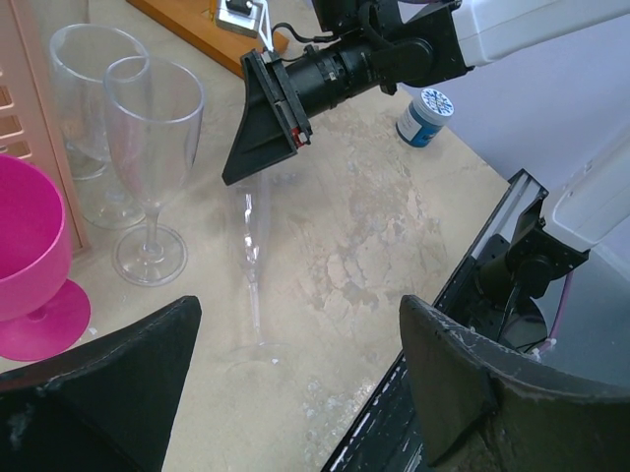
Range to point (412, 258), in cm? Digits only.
50.9
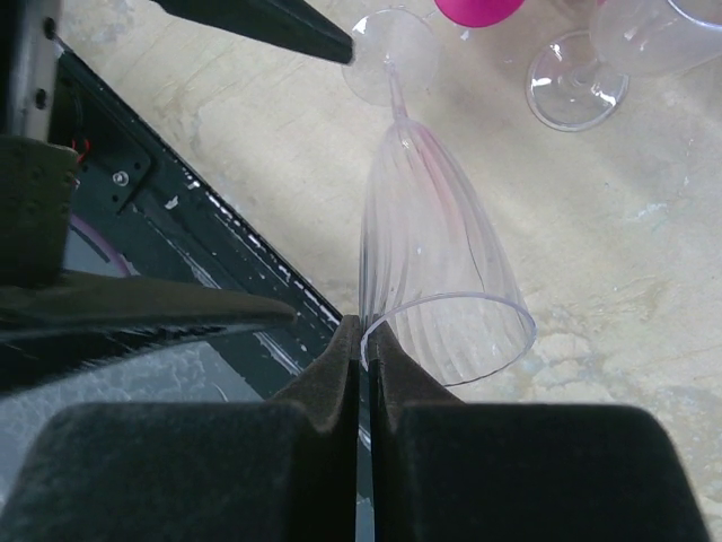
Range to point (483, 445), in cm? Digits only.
3.3
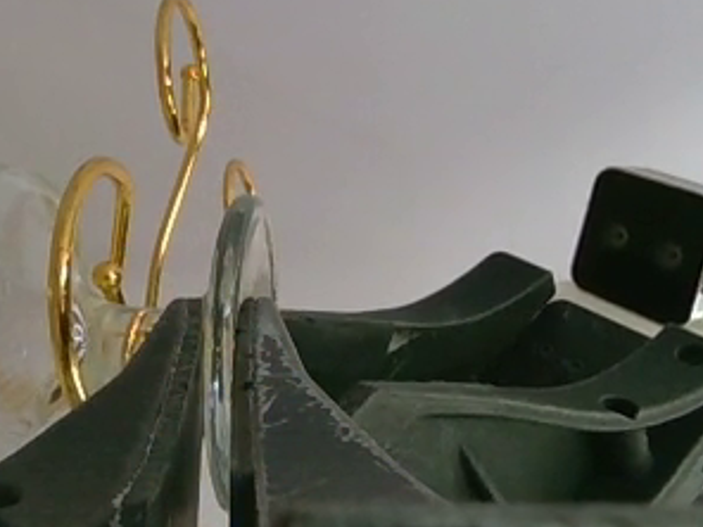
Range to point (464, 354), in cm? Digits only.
24.7
